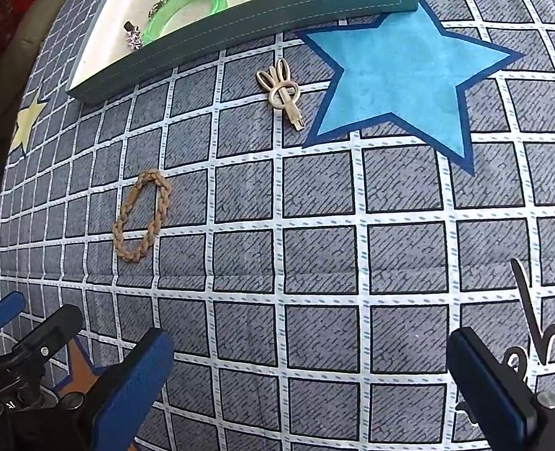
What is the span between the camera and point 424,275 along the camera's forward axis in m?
0.139

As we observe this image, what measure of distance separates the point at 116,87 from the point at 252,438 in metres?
0.283

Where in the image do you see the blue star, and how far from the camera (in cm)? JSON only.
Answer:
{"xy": [402, 74], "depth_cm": 15.6}

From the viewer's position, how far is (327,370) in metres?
0.150

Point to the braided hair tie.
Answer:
[142, 216]

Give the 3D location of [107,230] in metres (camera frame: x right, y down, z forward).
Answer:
(-0.131, 0.003, 0.226)

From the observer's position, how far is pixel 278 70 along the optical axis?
18.5 centimetres

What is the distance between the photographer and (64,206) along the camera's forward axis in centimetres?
26.0

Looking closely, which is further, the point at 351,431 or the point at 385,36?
the point at 385,36

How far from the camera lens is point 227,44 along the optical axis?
0.201 metres

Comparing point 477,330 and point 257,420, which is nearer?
point 477,330

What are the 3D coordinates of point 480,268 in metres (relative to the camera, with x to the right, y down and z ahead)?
(0.094, 0.019, 0.129)

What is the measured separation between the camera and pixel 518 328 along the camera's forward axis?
0.382 feet

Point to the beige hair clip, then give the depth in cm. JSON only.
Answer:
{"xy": [284, 92], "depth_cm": 17.9}

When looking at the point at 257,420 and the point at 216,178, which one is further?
the point at 216,178

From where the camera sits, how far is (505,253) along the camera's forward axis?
12.5 cm

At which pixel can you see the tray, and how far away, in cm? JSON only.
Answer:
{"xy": [265, 21], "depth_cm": 17.9}

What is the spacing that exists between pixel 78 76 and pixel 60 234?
149 millimetres

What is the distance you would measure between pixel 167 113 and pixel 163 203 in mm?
70

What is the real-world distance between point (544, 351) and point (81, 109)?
412 mm

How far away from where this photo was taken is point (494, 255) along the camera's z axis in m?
0.127
